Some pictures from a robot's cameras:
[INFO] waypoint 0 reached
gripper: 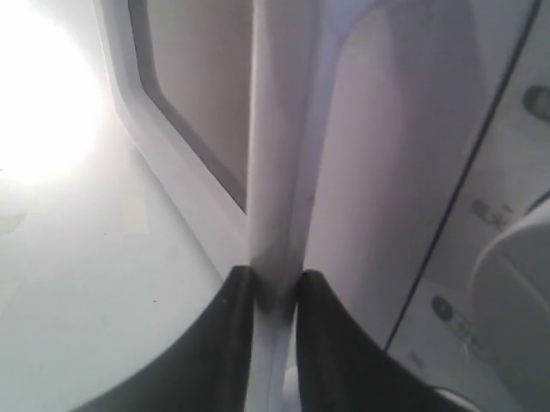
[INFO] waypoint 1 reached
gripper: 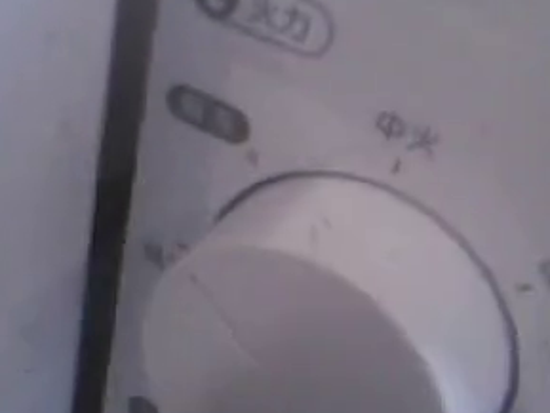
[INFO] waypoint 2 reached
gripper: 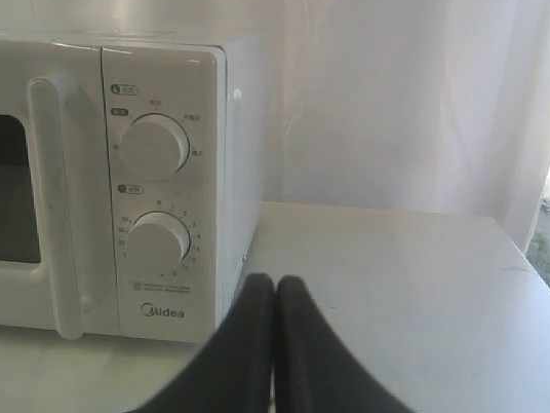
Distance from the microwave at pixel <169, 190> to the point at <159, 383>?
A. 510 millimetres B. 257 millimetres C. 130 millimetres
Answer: C
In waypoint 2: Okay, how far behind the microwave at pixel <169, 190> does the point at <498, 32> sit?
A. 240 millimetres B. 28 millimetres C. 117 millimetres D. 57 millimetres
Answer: A
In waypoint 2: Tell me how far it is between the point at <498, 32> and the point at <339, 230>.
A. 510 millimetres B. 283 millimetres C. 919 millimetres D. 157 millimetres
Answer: B
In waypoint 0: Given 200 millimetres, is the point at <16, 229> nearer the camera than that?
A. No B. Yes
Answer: A
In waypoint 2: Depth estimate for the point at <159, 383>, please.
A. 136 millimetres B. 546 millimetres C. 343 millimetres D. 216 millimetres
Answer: C
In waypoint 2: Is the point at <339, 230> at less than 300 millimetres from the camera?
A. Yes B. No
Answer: B
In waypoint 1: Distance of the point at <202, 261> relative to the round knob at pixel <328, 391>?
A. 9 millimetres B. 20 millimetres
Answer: B
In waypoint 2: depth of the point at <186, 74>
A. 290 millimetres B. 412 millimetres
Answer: A
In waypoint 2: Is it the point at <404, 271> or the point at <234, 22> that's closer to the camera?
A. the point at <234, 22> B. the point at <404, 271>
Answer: B
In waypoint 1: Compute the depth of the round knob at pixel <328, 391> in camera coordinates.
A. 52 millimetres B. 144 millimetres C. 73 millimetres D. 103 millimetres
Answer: D
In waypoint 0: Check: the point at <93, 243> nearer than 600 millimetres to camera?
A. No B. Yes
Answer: B
